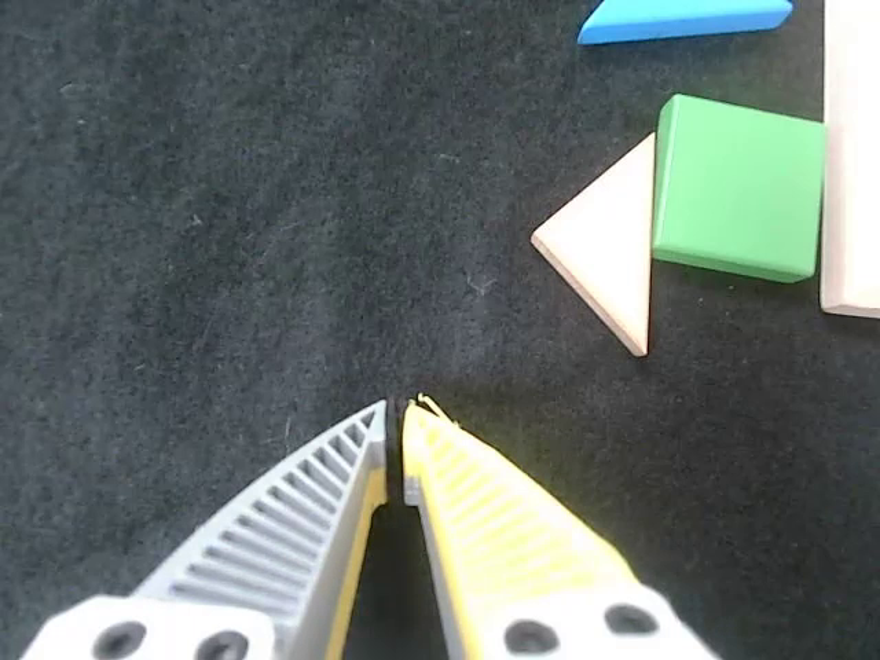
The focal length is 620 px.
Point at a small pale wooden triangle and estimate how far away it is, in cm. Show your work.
Location: (612, 246)
Opposite edges: (531, 241), (650, 244)
Span in the image = sqrt((650 - 531)^2 + (244 - 241)^2) = 119 px
Physical span ≈ 2.6 cm
Depth = focal length * physical span / span in the image = 620 * 2.6 / 119 = 13.5 cm
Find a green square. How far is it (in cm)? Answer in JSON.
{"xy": [741, 190], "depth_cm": 13.6}
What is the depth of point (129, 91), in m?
0.142
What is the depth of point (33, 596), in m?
0.133
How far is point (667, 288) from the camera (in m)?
0.140
